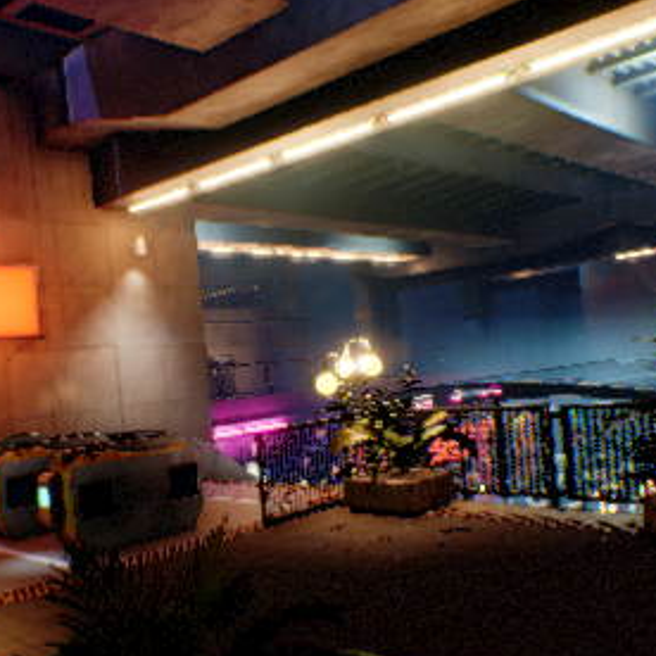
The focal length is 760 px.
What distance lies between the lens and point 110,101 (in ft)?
50.0

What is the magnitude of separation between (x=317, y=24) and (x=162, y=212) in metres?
9.01

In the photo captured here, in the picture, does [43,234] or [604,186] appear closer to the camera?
[43,234]

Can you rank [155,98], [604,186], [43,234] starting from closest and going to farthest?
[155,98] → [43,234] → [604,186]

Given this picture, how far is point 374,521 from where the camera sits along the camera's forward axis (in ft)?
31.0

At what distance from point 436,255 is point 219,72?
35.2 m

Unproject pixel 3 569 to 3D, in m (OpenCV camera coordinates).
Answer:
(-3.64, 2.70, 7.86)

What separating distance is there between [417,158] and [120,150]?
50.1 ft

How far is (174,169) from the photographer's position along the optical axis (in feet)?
53.4

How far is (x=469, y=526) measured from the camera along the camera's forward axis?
29.3 feet

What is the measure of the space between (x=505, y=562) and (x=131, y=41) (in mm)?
12048

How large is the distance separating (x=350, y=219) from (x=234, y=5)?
20.5 metres

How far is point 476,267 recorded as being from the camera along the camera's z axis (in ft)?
156

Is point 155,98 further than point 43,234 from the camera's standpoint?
No

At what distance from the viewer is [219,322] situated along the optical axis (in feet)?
182

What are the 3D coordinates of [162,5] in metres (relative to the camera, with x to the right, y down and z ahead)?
(-2.61, -4.91, 11.76)

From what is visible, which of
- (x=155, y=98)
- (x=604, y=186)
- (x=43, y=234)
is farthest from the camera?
(x=604, y=186)

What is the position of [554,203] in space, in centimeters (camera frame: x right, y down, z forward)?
(1121, -627, 4253)

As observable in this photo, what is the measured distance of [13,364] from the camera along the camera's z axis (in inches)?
626

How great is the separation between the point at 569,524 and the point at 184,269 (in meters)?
13.7

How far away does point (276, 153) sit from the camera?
15.3 meters

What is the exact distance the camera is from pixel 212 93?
1344 centimetres
